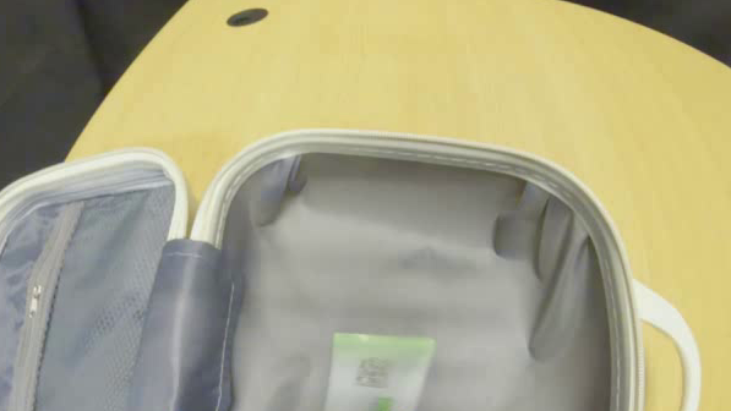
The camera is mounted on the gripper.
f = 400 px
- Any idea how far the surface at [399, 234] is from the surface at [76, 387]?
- 10.0 inches
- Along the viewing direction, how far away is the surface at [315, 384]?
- 8.5 inches
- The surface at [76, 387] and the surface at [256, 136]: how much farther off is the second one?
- 7.6 inches
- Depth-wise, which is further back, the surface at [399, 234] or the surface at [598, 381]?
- the surface at [399, 234]
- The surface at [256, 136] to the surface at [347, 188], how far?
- 5.6 inches
